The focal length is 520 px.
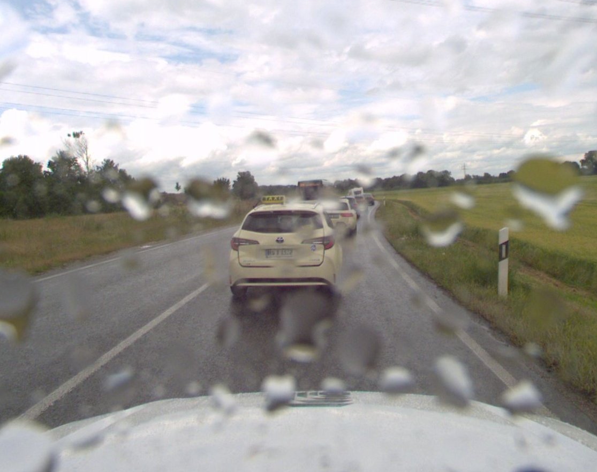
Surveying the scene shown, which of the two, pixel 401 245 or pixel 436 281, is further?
pixel 401 245

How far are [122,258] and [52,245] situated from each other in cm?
577

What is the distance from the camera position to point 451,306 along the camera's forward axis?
24.7 ft

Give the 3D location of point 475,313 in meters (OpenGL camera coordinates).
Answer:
(2.49, -1.05, -7.40)

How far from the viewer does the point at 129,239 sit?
21228 millimetres

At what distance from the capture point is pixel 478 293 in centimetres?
760

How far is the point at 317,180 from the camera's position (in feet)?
166

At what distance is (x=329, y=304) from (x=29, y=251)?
12.8 meters

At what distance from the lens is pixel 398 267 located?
11.0 metres

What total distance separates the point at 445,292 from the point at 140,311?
4525 mm

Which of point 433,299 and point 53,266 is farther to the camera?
point 53,266

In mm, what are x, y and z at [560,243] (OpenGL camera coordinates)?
(8122, -192, -16150)

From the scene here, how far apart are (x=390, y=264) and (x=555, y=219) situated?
770 inches

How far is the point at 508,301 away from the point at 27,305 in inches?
271

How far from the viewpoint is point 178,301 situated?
7899 millimetres

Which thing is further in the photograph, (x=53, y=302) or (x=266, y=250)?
(x=53, y=302)

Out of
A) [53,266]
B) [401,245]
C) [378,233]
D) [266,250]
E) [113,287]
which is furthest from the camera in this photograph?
[378,233]

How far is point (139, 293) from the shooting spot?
28.1 ft

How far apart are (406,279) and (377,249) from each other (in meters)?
5.15

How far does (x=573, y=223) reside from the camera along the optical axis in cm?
2496

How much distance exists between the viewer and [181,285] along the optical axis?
9279 mm

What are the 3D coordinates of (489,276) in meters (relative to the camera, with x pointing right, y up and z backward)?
(3.04, -0.62, -8.30)

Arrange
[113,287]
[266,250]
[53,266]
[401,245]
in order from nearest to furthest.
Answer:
[266,250] < [113,287] < [53,266] < [401,245]
